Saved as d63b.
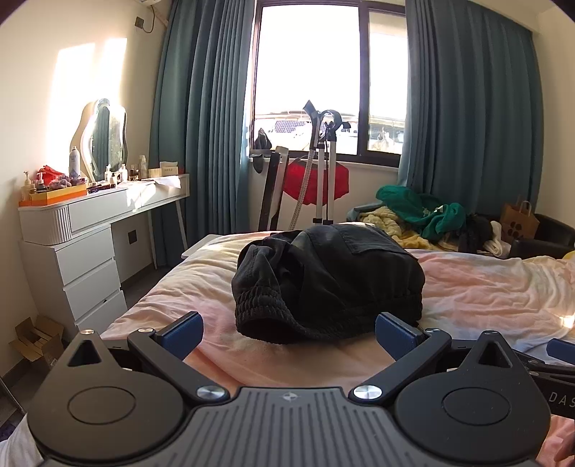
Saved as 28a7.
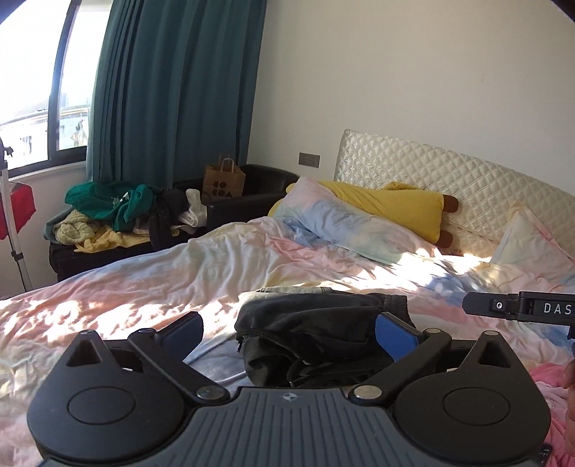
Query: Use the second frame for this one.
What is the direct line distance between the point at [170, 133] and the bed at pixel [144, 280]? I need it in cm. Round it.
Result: Somewhere around 134 cm.
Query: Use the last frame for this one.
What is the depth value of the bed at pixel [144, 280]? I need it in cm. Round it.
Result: 67 cm, roughly.
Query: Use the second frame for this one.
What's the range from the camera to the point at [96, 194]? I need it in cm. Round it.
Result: It's 128 cm away.
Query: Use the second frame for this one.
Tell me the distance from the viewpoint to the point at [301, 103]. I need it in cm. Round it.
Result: Depth: 177 cm.
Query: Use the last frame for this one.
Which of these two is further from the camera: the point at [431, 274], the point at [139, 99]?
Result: The point at [139, 99] is further.
